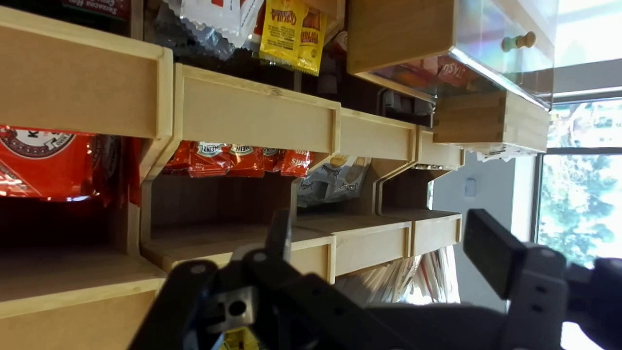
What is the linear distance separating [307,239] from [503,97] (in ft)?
0.912

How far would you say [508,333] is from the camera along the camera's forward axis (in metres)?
0.075

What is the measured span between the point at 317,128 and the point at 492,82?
20.5cm

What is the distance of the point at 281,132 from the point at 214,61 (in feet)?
0.423

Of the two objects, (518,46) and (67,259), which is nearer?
(67,259)

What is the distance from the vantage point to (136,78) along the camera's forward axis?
19.4cm

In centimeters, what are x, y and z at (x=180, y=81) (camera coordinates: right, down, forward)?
(-8.7, -6.2, 23.3)

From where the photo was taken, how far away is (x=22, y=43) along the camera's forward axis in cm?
16.2

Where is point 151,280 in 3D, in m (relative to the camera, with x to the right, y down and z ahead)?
(-0.093, 0.059, 0.205)

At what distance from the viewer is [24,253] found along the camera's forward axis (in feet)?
0.827

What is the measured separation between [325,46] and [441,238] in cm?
32.4

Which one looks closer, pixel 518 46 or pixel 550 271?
pixel 550 271

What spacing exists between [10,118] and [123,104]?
0.156 feet

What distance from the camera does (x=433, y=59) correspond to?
337 mm

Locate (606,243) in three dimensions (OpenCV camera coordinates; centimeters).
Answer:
(167.0, 37.6, 203.5)

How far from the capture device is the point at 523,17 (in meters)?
0.411

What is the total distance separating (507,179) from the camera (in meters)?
2.047

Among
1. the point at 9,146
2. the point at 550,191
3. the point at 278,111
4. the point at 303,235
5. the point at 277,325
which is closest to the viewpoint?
the point at 277,325

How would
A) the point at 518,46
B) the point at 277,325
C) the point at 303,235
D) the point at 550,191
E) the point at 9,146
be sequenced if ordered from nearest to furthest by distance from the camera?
the point at 277,325
the point at 9,146
the point at 303,235
the point at 518,46
the point at 550,191

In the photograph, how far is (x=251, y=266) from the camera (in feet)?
0.371

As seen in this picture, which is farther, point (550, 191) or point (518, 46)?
point (550, 191)

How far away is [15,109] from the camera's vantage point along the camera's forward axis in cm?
16.3

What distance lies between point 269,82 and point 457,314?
343 mm
